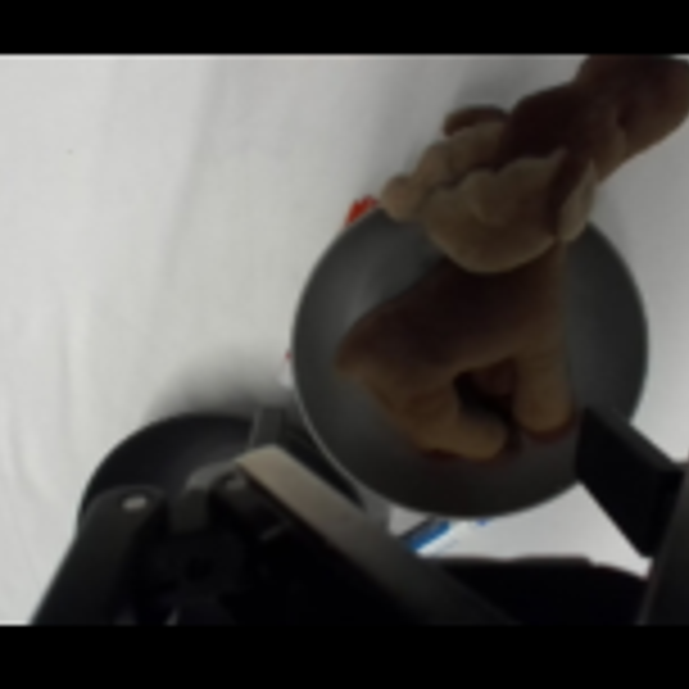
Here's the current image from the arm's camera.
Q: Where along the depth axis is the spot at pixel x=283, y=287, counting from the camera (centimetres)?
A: Approximately 33.8 cm
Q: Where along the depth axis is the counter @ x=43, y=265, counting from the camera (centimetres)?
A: Approximately 34.5 cm
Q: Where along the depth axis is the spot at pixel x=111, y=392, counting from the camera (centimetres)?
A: Approximately 35.9 cm
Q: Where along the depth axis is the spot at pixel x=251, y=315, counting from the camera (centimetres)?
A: Approximately 34.3 cm
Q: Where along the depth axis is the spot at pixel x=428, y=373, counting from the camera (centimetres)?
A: Approximately 21.8 cm
